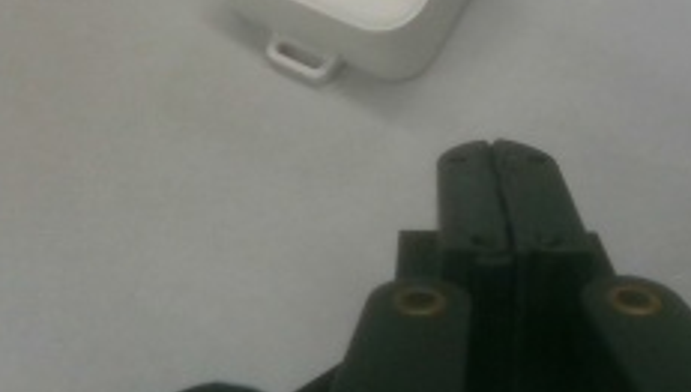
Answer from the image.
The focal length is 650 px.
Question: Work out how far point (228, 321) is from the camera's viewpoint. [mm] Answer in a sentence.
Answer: Point (228, 321) sits 177mm from the camera.

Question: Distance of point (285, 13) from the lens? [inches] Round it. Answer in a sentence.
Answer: The distance between the lens and point (285, 13) is 7in.

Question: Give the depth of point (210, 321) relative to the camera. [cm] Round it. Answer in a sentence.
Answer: Looking through the camera, point (210, 321) is about 18cm away.

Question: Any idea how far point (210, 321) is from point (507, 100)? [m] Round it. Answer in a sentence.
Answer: Taking depth into account, point (210, 321) and point (507, 100) are 0.10m apart.

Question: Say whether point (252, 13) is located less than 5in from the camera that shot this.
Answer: no

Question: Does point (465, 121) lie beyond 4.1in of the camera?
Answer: yes

